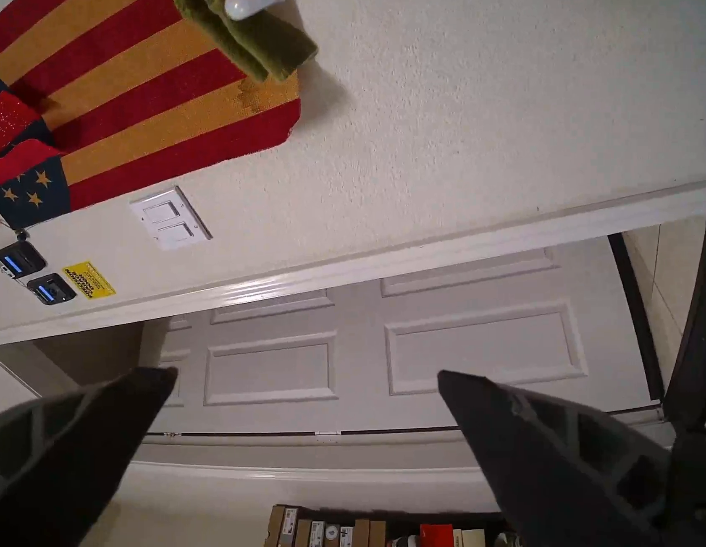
Say the depth of the surface at (106, 337).
Answer:
1694 mm
Say which is nearer to the lens: the surface at (29, 157) or the surface at (190, 302).
Answer:
the surface at (29, 157)
how far away is the surface at (379, 459) from the camera in this shot
Answer:
1241 mm
